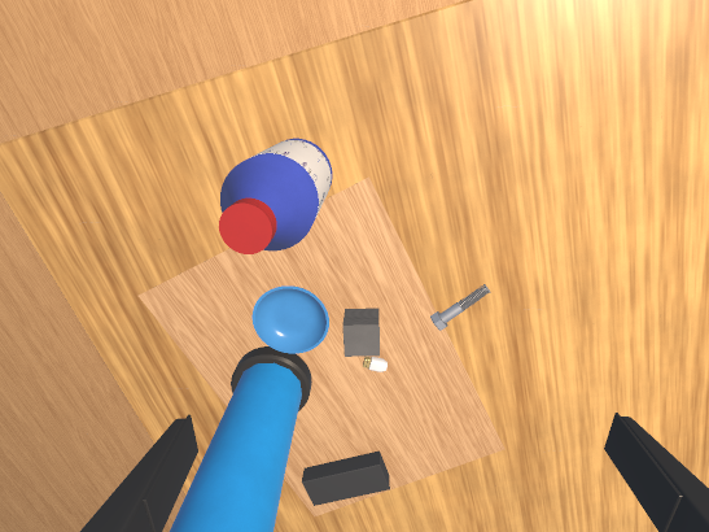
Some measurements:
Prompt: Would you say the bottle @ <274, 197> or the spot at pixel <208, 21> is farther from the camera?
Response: The spot at pixel <208, 21>

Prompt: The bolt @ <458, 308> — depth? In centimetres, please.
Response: 44.1 cm

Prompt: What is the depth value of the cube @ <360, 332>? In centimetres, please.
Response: 43.1 cm

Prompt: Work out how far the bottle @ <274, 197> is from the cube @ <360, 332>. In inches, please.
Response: 8.2 in

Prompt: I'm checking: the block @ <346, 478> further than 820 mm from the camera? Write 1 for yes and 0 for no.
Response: 0

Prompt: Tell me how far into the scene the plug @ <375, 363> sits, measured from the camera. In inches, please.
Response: 18.7 in

